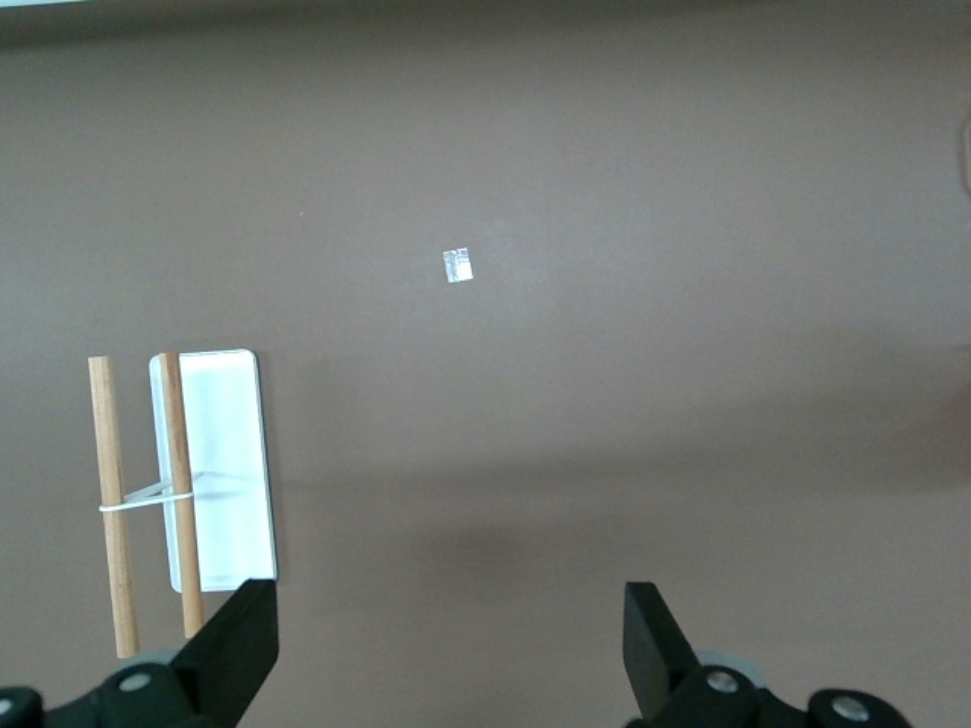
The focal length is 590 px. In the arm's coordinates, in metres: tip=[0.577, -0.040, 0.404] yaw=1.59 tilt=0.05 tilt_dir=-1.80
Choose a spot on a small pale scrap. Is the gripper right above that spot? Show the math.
Small pale scrap: at (457, 258)
Where the gripper would land: (501, 401)
Error right in the picture: about -0.040 m
Error up in the picture: about 0.141 m
Picture right, in the arm's axes = (cos(yaw), sin(yaw)) = (cos(1.59), sin(1.59)) = (-0.019, 1.000)
Picture up, in the arm's axes = (-sin(yaw), cos(yaw)) = (-1.000, -0.019)
Move = error right * picture right + error up * picture up = -0.040 * (-0.019, 1.000) + 0.141 * (-1.000, -0.019) = (-0.140, -0.043) m
Goal = tip + move = (0.577, -0.040) + (-0.140, -0.043) = (0.437, -0.083) m
Distance to move = sqrt((-0.140)^2 + (-0.043)^2) = 0.146 m
Lined up (within 0.02 m)? 0.146 >= 0.02, so no
